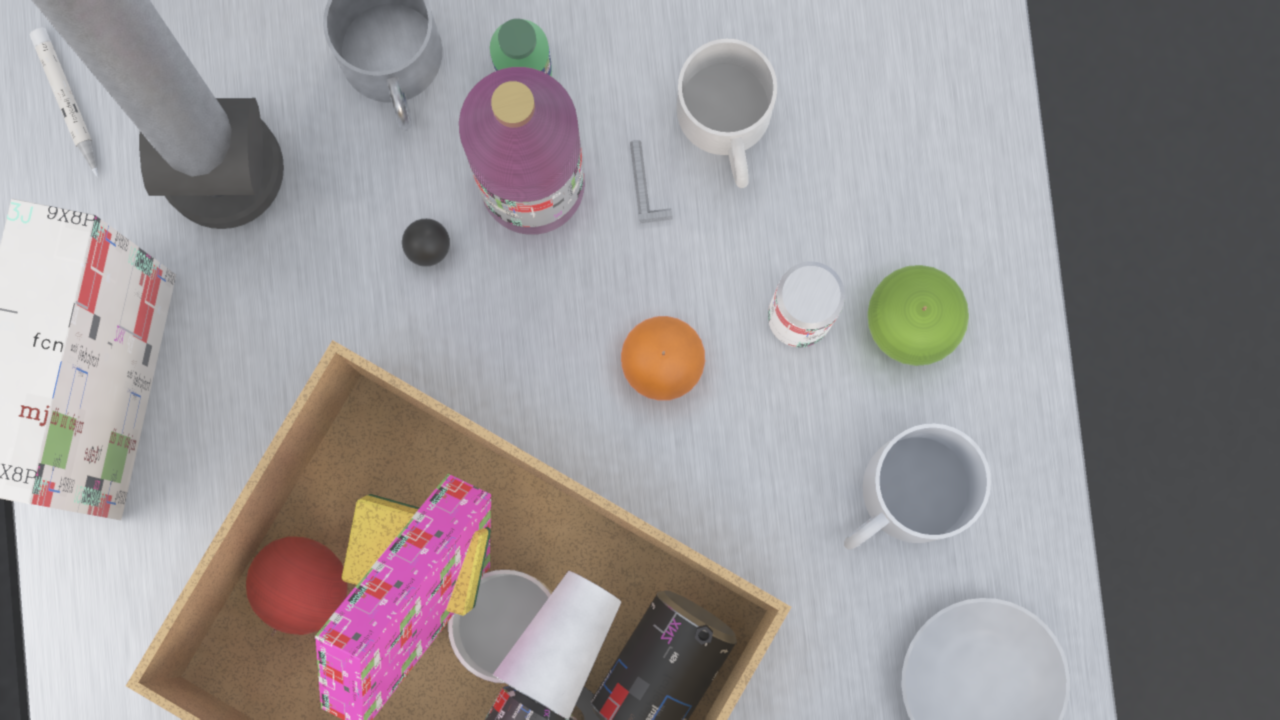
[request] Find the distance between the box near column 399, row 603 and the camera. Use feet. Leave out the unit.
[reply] 5.6
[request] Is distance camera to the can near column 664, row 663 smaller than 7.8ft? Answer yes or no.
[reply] yes
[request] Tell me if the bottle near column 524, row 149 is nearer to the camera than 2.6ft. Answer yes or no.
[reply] no
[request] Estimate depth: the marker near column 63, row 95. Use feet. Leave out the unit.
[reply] 6.4
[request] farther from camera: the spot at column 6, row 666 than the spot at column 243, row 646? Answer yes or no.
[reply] yes
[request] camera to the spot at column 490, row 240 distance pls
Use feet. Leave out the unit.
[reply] 6.4
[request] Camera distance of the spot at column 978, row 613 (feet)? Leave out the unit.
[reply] 6.3
